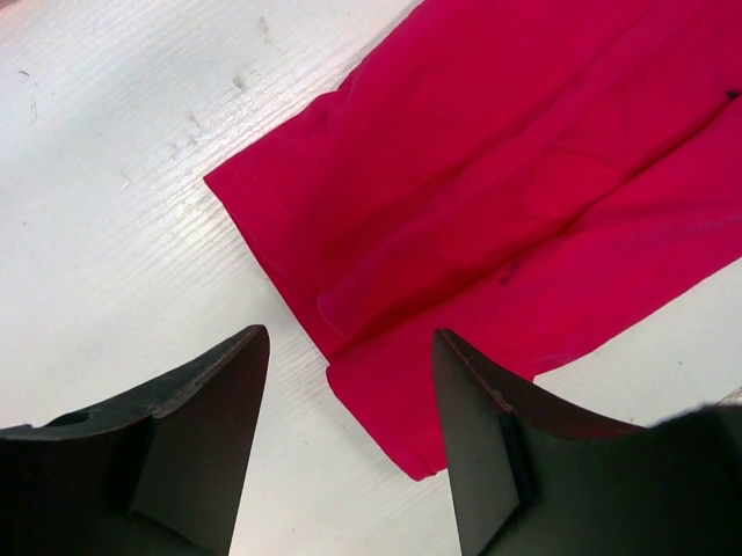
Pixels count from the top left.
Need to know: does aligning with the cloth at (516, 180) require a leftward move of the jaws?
No
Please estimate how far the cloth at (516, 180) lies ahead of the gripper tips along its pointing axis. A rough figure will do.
12 centimeters
